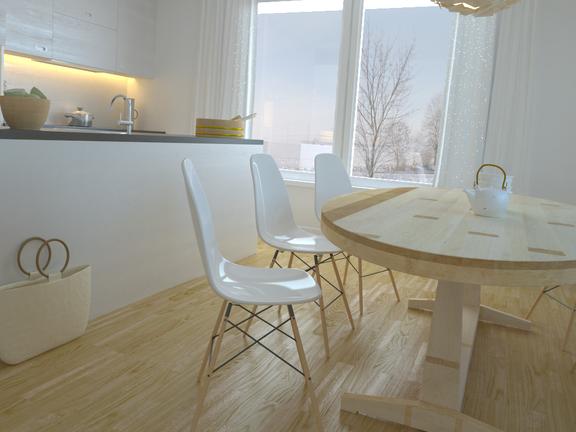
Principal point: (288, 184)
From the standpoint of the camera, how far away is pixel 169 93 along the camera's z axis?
18.7 feet

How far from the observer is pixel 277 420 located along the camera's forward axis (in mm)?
1754

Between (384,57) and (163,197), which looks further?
(384,57)

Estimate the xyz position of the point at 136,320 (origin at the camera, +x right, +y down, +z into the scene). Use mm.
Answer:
(-783, 701, 2572)

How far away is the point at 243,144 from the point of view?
3.81 meters

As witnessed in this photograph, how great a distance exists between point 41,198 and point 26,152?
8.7 inches

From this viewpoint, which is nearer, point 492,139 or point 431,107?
point 492,139

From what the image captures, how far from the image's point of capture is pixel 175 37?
5.62 meters

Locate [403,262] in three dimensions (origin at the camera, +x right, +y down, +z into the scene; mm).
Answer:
(305, 205, 1314)

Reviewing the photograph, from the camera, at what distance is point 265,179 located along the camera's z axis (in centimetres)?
260

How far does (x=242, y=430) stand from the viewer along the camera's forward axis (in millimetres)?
1684

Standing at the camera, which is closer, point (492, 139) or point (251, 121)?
point (492, 139)

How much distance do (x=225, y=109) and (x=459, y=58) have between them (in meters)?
2.38

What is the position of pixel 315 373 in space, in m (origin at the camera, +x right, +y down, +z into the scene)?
(0.12, 0.80, 2.12)

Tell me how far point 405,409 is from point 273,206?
121 centimetres

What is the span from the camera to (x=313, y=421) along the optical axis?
5.79 ft

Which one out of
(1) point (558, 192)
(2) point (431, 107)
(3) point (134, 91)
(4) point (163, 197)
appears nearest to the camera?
(4) point (163, 197)

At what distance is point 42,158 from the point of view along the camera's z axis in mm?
2182

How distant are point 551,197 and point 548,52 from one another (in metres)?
1.20

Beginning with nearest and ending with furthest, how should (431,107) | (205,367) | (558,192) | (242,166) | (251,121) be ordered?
1. (205,367)
2. (242,166)
3. (558,192)
4. (431,107)
5. (251,121)

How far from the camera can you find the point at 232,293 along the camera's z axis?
5.52 feet

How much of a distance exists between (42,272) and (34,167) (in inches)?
17.7

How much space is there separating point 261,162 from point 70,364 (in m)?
1.26
